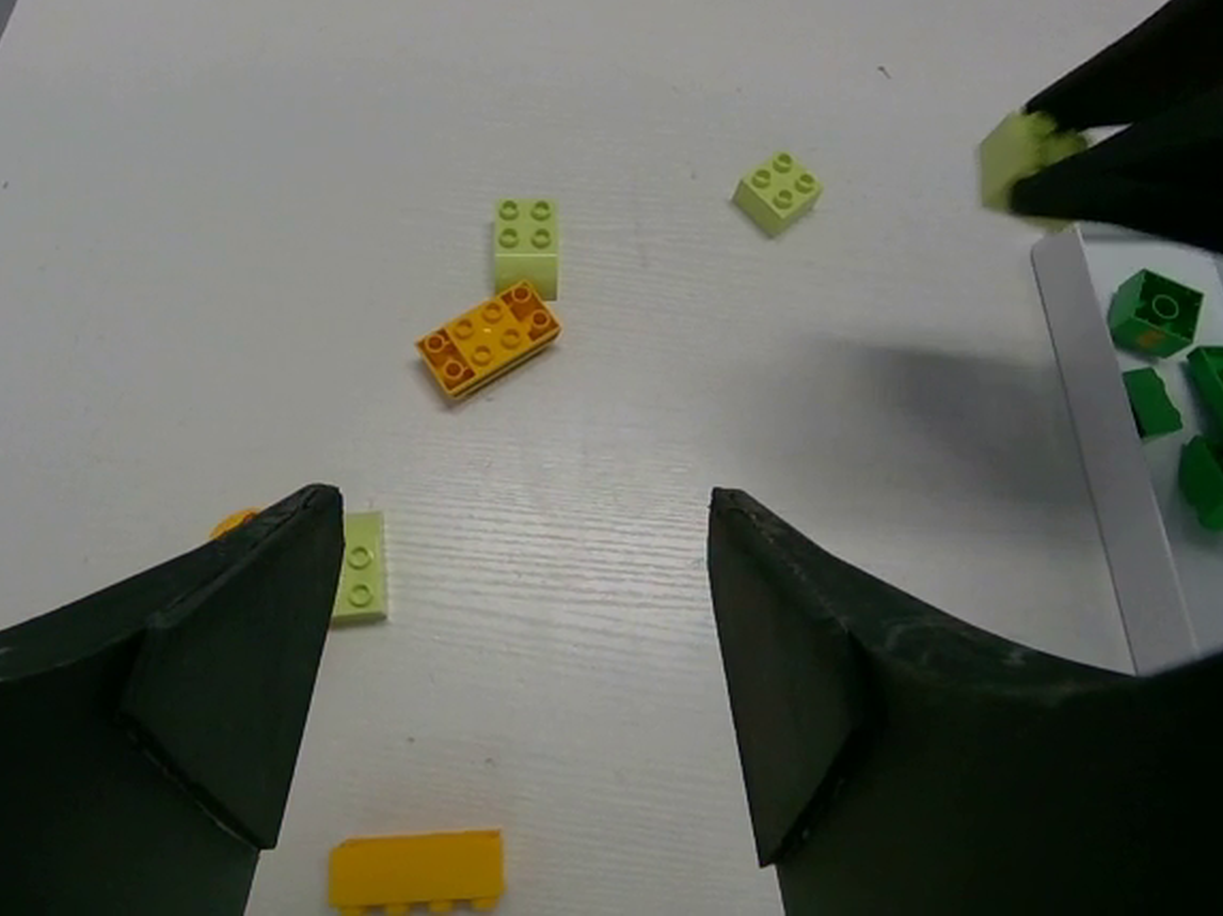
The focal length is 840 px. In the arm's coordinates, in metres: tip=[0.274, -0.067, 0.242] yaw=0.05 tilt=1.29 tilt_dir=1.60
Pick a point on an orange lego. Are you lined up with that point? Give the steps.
Orange lego: pixel (509, 327)
Where the gripper would land, going straight down: (497, 663)
Error right in the image: about 0.000 m
Error up in the image: about 0.150 m
Image right, in the arm's axes = (cos(yaw), sin(yaw)) = (cos(0.05), sin(0.05)) = (0.999, 0.050)
Image up, in the arm's axes = (-sin(yaw), cos(yaw)) = (-0.050, 0.999)
Move = error right * image right + error up * image up = 0.000 * (0.999, 0.050) + 0.150 * (-0.050, 0.999) = (-0.007, 0.150) m
Target = tip + move = (0.274, -0.067) + (-0.007, 0.150) = (0.267, 0.083) m
Length of the move = sqrt((-0.007)^2 + 0.150^2) = 0.150 m
Lined up (within 0.02 m)? 0.150 >= 0.02, so no
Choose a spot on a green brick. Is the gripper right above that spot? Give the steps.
Green brick: pixel (528, 223)
Where the gripper would land, going straight down: (497, 663)
Error right in the image: about 0.007 m
Error up in the image: about 0.209 m
Image right, in the arm's axes = (cos(yaw), sin(yaw)) = (cos(0.05), sin(0.05)) = (0.999, 0.050)
Image up, in the arm's axes = (-sin(yaw), cos(yaw)) = (-0.050, 0.999)
Move = error right * image right + error up * image up = 0.007 * (0.999, 0.050) + 0.209 * (-0.050, 0.999) = (-0.003, 0.209) m
Target = tip + move = (0.274, -0.067) + (-0.003, 0.209) = (0.271, 0.142) m
Length of the move = sqrt((-0.003)^2 + 0.209^2) = 0.209 m
Lined up (within 0.02 m)? 0.209 >= 0.02, so no
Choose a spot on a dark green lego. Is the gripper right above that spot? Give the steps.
Dark green lego: pixel (1153, 312)
Where the gripper would land, going straight down: (497, 663)
Error right in the image: about 0.319 m
Error up in the image: about 0.168 m
Image right, in the arm's axes = (cos(yaw), sin(yaw)) = (cos(0.05), sin(0.05)) = (0.999, 0.050)
Image up, in the arm's axes = (-sin(yaw), cos(yaw)) = (-0.050, 0.999)
Move = error right * image right + error up * image up = 0.319 * (0.999, 0.050) + 0.168 * (-0.050, 0.999) = (0.310, 0.184) m
Target = tip + move = (0.274, -0.067) + (0.310, 0.184) = (0.584, 0.117) m
Length of the move = sqrt(0.310^2 + 0.184^2) = 0.360 m
Lined up (within 0.02 m)? 0.360 >= 0.02, so no
